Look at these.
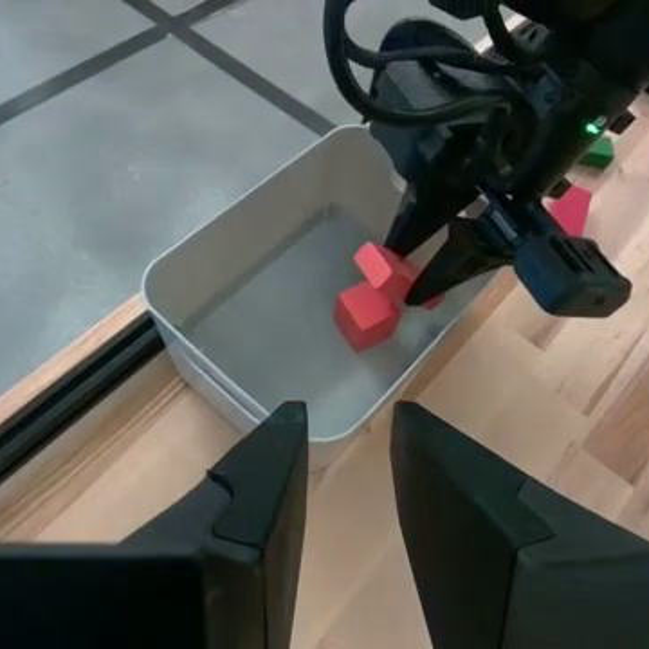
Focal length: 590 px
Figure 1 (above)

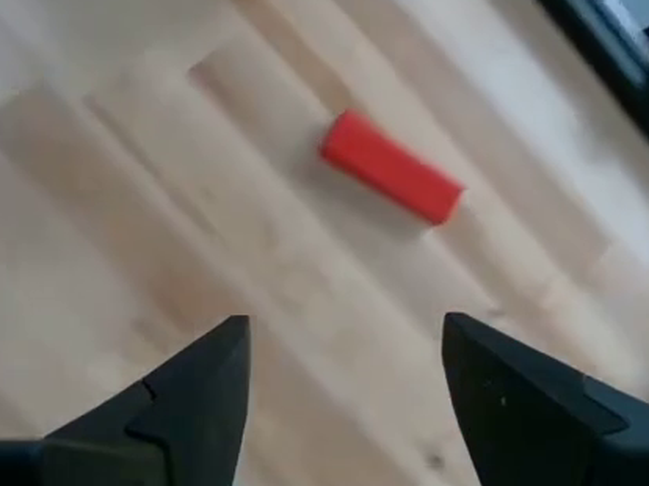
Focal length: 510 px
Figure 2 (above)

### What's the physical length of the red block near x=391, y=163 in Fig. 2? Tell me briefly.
Around 7.9 centimetres long.

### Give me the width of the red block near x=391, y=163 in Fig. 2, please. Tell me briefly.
Just about 2.8 centimetres.

